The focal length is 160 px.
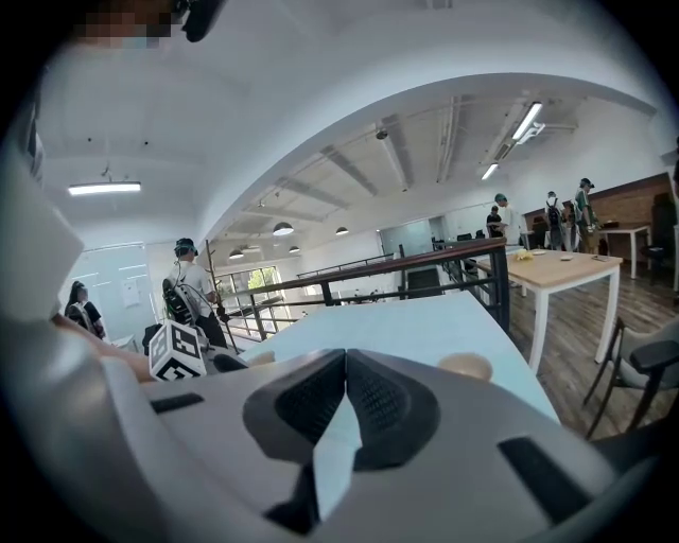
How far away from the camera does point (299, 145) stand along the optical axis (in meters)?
1.164

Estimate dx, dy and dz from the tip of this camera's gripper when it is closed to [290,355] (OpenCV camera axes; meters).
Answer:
(-0.210, 0.281, 0.457)

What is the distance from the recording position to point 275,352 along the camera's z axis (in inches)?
24.00

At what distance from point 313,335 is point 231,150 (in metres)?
2.845

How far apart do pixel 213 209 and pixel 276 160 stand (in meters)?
1.718

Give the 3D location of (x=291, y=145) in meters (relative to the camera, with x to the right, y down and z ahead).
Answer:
(-0.500, -1.145, 1.210)

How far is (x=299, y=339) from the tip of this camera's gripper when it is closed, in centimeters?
68.2

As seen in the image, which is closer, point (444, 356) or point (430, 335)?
point (444, 356)

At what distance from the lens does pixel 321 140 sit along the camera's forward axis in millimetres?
1158

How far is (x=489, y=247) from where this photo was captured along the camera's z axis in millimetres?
747

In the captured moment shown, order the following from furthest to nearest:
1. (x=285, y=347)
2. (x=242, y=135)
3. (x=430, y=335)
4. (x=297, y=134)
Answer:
(x=242, y=135) > (x=297, y=134) > (x=285, y=347) > (x=430, y=335)

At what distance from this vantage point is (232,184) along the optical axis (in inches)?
69.20

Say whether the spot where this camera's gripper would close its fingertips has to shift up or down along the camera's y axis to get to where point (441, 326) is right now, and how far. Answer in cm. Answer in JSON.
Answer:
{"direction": "down", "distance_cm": 15.2}

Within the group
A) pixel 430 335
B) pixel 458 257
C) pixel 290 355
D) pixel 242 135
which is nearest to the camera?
pixel 430 335

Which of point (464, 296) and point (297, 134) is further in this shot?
point (297, 134)

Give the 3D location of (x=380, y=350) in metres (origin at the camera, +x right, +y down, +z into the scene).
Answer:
(0.113, 0.263, 0.486)

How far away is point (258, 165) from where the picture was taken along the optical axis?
1454 mm

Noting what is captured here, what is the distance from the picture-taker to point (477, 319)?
1.542 ft

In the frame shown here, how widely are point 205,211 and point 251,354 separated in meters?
3.227

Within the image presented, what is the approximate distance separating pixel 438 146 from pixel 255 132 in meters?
4.225

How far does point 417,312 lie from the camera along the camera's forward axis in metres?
0.707

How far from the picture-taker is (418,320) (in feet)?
2.037

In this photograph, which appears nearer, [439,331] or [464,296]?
[439,331]

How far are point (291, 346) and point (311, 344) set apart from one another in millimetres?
98

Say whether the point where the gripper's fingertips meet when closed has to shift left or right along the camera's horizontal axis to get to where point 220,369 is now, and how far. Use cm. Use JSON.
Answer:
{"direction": "left", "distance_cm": 22.3}

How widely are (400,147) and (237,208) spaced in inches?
157.30

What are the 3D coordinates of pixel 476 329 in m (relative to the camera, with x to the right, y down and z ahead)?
(0.431, 0.194, 0.422)
